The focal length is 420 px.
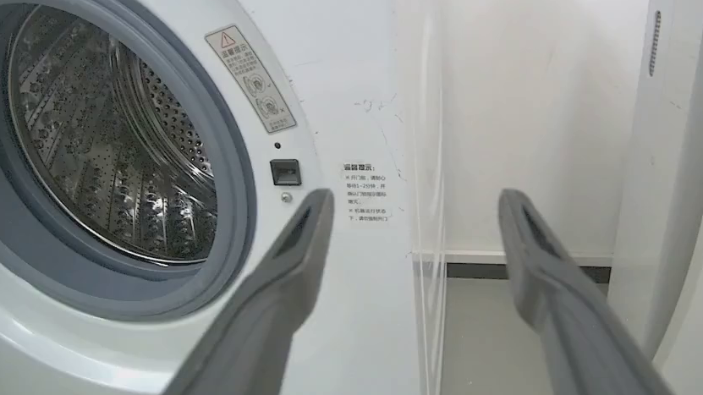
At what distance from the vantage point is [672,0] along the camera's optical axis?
1.365 ft

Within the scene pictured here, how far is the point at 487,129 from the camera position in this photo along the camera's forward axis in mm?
785

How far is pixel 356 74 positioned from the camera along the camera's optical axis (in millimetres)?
271

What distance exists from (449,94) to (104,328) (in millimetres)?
632

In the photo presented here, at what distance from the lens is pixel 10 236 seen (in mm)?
478

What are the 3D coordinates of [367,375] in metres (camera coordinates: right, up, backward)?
(0.016, -0.166, -0.395)

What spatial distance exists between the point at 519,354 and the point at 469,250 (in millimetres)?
250

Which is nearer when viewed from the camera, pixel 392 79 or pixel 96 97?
pixel 392 79

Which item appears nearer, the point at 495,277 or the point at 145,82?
the point at 145,82

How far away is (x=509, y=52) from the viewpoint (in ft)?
2.341

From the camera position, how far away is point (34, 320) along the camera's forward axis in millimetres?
512

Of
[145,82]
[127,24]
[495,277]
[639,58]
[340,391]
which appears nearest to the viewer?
[127,24]

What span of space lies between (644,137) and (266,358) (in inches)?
23.99

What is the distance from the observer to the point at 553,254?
8.7 cm

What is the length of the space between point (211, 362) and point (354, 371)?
35.3cm

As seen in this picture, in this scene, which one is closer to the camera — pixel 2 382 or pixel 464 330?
pixel 2 382

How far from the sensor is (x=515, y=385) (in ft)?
2.222

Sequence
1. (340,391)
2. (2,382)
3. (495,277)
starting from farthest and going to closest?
(495,277)
(2,382)
(340,391)

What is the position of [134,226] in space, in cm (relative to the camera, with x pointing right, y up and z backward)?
(-35.1, -4.6, -73.6)

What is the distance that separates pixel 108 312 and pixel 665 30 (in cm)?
69.8

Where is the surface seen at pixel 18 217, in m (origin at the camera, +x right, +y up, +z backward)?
(-0.360, -0.021, -0.496)

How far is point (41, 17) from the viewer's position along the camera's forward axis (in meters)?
0.437

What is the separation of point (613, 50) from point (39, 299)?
0.889 metres
